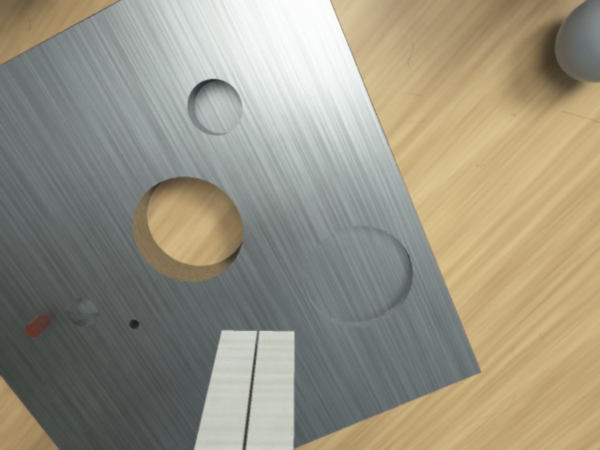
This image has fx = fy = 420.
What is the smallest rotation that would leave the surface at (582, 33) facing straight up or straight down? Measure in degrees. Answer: 62°
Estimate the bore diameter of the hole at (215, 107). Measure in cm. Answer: 2.2 cm
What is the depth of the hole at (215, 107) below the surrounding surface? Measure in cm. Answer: 1.4 cm
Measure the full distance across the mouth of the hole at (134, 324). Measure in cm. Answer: 0.5 cm
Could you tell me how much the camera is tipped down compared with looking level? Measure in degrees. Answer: 74°
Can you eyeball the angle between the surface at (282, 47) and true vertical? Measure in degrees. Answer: 90°
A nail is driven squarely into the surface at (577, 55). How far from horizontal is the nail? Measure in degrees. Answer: 23°
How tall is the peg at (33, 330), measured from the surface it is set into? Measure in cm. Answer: 0.8 cm
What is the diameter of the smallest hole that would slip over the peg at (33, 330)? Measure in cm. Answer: 0.7 cm
